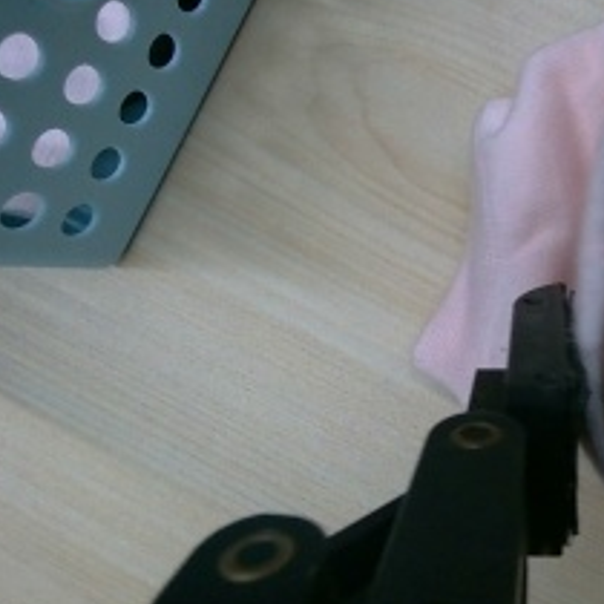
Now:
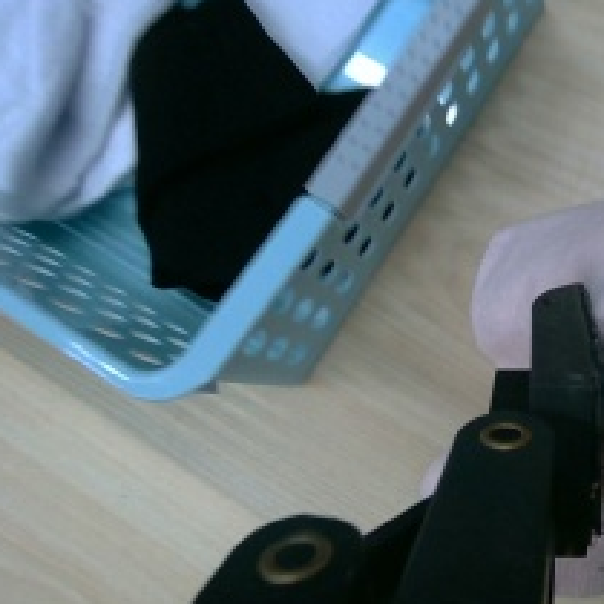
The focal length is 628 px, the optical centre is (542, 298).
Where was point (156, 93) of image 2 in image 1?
out of view
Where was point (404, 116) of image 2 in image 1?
out of view
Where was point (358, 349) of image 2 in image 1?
[194, 210]
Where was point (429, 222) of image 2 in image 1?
[278, 19]
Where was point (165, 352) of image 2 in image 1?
out of view
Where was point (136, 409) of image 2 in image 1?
out of view
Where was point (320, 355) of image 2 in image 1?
[137, 221]
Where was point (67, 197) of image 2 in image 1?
out of view
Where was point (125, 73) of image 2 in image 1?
out of view
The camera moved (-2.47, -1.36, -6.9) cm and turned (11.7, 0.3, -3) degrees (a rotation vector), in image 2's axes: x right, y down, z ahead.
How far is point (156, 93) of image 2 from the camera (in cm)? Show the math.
Match in image 1: out of view, so can't triangulate
Estimated depth ≈ 23.3 cm
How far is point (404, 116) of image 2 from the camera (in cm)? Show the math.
Match in image 1: out of view, so can't triangulate
Estimated depth ≈ 17.1 cm
